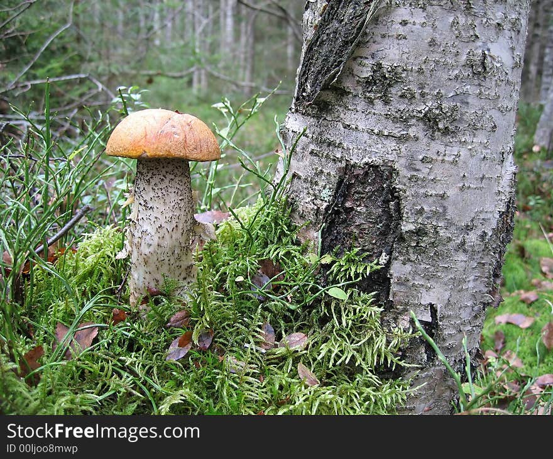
- distance camera to the orange mushroom cap @ column 163, row 137: 379 mm
- farther one between the bare branch @ column 65, row 228 and the spot at column 428, row 39: The bare branch @ column 65, row 228
- lens-to-fallen leaf @ column 77, row 337 distance: 399 mm
- the mushroom @ column 160, row 193 to the orange mushroom cap @ column 163, row 137 straight line: 53 mm
- the mushroom @ column 160, row 193 observed depth: 416 mm
- the fallen leaf @ column 77, row 337 → the bare branch @ column 65, row 228 length: 98 mm
